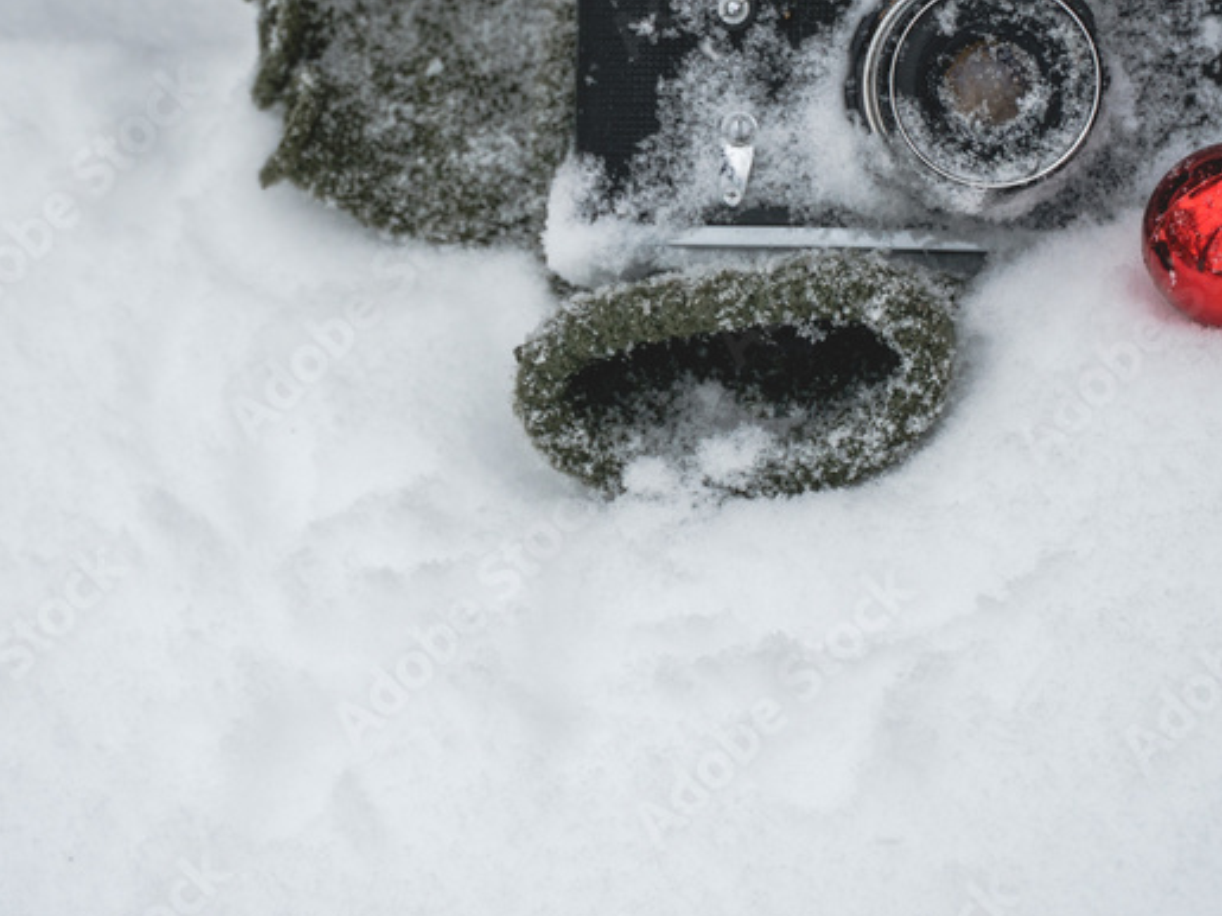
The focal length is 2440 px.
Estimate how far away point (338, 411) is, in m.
0.54
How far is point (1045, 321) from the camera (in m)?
0.52
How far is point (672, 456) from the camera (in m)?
0.53
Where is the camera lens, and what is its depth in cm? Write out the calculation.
Position in the image: (983, 81)
Edge pixels: (862, 72), (1099, 88)
Size in pixels = √((1099 - 862)² + (88 - 72)²) = 238 px
Actual size ≈ 4.9 cm
Distance from the camera = focal length · actual size / size in pixels = 2440 · 4.9 / 238 = 50.2 cm
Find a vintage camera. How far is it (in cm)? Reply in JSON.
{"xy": [907, 10], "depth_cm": 50.3}
